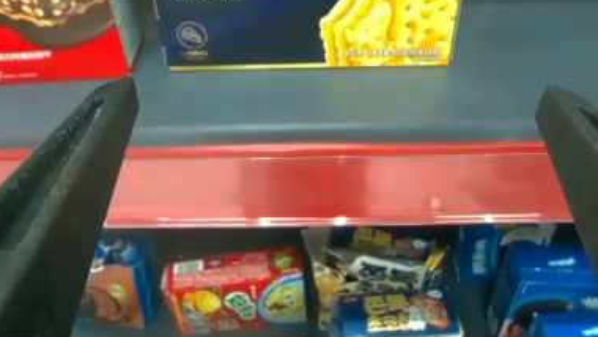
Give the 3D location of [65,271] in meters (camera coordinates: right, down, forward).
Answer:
(-0.040, 0.018, 0.089)

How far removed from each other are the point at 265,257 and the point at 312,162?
14.28 inches

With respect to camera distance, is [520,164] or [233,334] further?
[233,334]

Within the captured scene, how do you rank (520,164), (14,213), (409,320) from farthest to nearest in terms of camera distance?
(409,320) > (520,164) > (14,213)

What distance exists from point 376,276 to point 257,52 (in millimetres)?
308

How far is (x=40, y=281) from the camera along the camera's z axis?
0.08 metres

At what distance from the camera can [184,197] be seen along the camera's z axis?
0.859 ft

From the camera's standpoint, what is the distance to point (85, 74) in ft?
0.95

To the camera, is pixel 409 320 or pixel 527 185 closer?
pixel 527 185

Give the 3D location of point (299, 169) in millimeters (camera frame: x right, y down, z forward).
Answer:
(0, 0, 253)

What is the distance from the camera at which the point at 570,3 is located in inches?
13.38

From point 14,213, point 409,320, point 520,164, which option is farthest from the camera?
point 409,320

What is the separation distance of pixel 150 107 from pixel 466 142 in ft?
0.53

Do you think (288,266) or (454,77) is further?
(288,266)

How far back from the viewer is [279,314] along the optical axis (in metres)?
0.61

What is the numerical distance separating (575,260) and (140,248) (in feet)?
1.51

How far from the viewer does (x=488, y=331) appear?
0.58 m

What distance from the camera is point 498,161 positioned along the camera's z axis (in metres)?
0.25

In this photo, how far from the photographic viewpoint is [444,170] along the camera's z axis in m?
0.25

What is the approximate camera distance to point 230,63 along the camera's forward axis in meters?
0.29

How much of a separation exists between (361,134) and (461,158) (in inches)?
1.94

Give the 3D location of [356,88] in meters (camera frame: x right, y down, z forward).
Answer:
(0.030, -0.042, 0.272)

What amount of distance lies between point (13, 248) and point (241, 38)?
212 millimetres
